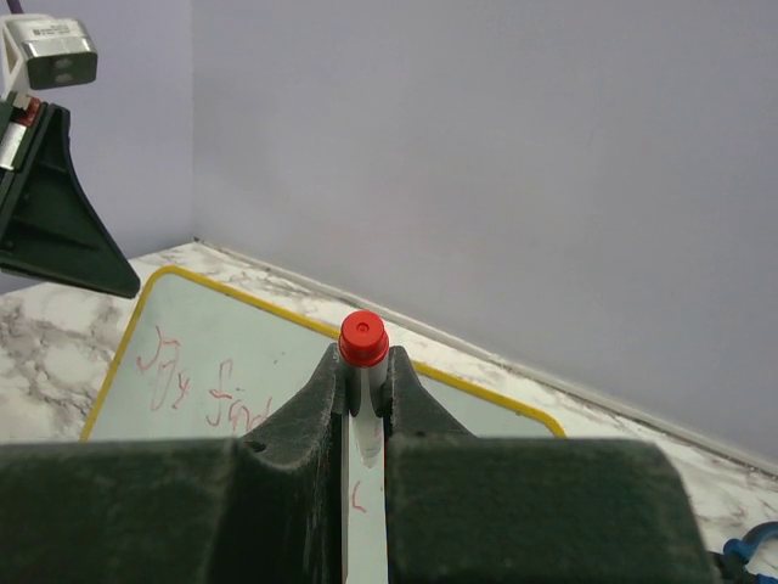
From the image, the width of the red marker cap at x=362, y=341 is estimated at 1 cm.
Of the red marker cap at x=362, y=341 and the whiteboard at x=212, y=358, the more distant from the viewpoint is the whiteboard.
